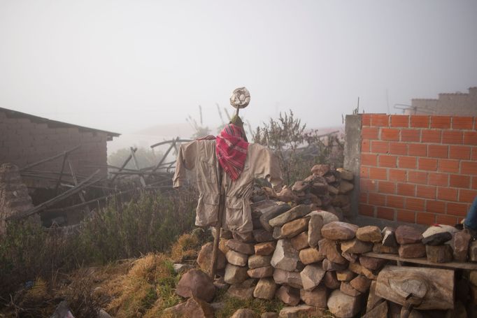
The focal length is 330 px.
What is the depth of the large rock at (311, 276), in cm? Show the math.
Endpoints: (312, 264), (312, 290)
Real span ≈ 22.9 cm
Span in pixels = 290 - 264 = 26 px
Depth = focal length · real span / span in pixels = 330 · 22.9 / 26 = 290.7 cm
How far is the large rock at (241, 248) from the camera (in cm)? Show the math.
Endpoints: (226, 243), (254, 251)
Real span ≈ 30.1 cm
Span in pixels = √((254 - 226)² + (251 - 243)²) = 29 px
Depth = focal length · real span / span in pixels = 330 · 30.1 / 29 = 342.5 cm
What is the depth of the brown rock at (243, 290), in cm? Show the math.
Endpoints: (227, 289), (254, 289)
Real span ≈ 26.9 cm
Span in pixels = 254 - 227 = 27 px
Depth = focal length · real span / span in pixels = 330 · 26.9 / 27 = 328.8 cm
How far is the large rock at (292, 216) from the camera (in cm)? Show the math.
Endpoints: (269, 224), (312, 206)
Real span ≈ 44.5 cm
Span in pixels = √((312 - 269)² + (224 - 206)²) = 47 px
Depth = focal length · real span / span in pixels = 330 · 44.5 / 47 = 312.4 cm
